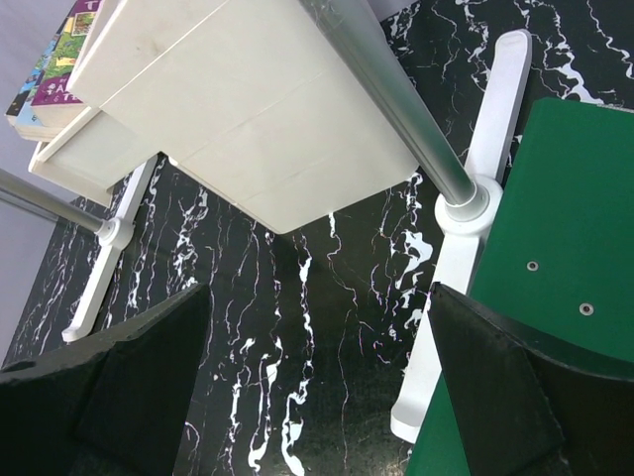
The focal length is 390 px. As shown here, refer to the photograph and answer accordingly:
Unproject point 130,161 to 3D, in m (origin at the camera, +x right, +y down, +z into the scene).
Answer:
(-0.184, -0.078, 0.371)

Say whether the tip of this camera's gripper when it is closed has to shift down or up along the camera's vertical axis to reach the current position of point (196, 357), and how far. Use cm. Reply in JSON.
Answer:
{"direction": "down", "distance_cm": 2.1}

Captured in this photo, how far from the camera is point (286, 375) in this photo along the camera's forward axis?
0.38 metres

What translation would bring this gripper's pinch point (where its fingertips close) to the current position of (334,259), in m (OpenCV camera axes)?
(0.016, -0.002, 0.252)

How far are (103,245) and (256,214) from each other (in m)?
0.37

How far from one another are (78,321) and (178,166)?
397mm

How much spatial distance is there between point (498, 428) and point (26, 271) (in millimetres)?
1001

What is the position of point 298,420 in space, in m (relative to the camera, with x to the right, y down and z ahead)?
(-0.020, 0.161, 0.348)

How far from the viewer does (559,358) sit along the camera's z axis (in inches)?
2.99

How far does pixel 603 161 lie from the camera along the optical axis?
0.23 meters

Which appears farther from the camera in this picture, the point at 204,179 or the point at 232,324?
the point at 232,324

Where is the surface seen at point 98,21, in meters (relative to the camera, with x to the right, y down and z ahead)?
(-0.191, -0.189, 0.329)

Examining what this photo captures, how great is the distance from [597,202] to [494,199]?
0.268 feet

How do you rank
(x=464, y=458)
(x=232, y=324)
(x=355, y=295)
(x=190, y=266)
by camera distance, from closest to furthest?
(x=464, y=458) < (x=355, y=295) < (x=232, y=324) < (x=190, y=266)

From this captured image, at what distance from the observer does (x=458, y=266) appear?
0.30 m

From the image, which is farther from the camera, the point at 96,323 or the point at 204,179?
the point at 96,323

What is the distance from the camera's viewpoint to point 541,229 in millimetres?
229

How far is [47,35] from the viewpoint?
54.3 centimetres

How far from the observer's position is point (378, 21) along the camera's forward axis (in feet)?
1.73

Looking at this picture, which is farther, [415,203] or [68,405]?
[415,203]

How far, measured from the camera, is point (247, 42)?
0.26 m

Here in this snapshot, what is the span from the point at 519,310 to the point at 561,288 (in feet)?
0.08

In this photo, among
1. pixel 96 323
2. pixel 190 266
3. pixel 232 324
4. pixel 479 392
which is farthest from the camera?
pixel 96 323

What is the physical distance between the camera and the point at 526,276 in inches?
8.80

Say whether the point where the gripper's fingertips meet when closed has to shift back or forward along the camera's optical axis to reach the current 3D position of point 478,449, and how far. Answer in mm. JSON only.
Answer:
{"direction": "back", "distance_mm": 46}

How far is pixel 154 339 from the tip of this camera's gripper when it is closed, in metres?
0.06

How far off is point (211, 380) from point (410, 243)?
26.2 centimetres
